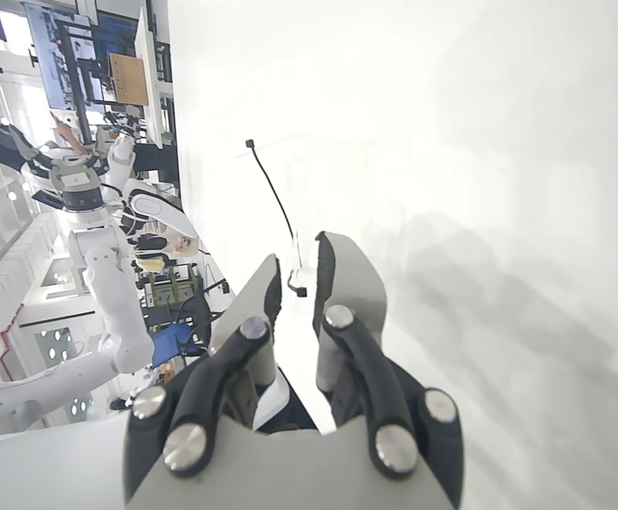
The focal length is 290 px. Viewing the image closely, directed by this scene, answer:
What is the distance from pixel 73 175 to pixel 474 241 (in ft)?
2.093

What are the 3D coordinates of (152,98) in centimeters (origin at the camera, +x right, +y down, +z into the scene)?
(-81.6, -82.4, 142.2)

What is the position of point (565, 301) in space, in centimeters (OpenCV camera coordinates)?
(7.6, 1.4, 8.2)

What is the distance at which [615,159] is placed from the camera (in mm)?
72

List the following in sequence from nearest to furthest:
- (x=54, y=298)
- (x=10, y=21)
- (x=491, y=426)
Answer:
(x=491, y=426) → (x=10, y=21) → (x=54, y=298)

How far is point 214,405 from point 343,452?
0.032m

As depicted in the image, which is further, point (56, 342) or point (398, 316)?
point (56, 342)

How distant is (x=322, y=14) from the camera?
0.544ft

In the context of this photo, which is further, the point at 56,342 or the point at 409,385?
the point at 56,342

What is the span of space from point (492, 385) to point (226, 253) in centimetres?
37.3

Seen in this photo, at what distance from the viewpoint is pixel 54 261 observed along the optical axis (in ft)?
16.396

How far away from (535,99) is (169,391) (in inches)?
5.26

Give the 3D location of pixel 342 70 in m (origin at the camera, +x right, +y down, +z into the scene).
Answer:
(0.020, -0.105, 0.157)

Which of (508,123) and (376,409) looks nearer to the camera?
(376,409)

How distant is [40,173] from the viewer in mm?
457

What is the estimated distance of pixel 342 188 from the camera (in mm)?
167

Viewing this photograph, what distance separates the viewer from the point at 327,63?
16.8cm

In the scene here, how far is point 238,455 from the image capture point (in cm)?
5.9

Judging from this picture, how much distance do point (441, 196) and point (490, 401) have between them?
8.1cm

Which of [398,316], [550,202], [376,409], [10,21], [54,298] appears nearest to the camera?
[376,409]

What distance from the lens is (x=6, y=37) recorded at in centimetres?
344.1

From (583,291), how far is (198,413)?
0.353ft

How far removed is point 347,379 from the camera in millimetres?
76
